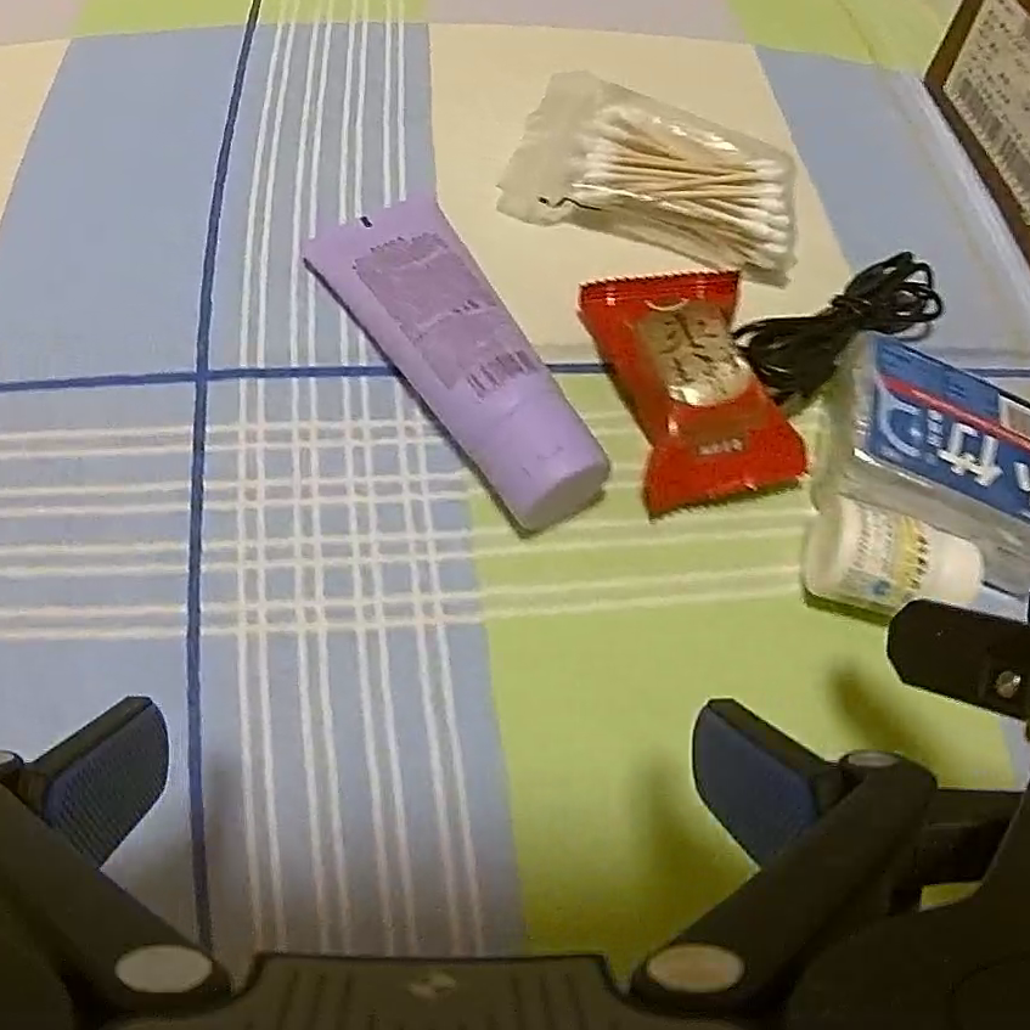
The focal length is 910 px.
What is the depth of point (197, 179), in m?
0.287
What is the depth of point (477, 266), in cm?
26.1
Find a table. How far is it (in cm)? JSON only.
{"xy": [91, 473], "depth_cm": 23.6}
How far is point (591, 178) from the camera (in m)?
0.278
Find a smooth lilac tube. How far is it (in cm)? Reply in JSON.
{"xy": [452, 358], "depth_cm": 23.7}
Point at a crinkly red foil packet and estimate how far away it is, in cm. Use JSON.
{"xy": [693, 390], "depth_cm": 23.9}
